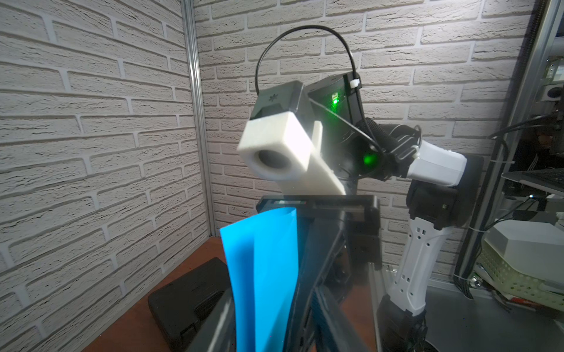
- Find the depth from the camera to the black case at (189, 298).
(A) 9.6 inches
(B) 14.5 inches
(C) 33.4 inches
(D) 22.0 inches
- D
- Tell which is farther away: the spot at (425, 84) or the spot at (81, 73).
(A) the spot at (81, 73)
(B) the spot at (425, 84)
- B
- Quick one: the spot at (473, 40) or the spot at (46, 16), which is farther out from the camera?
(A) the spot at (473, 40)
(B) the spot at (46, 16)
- A
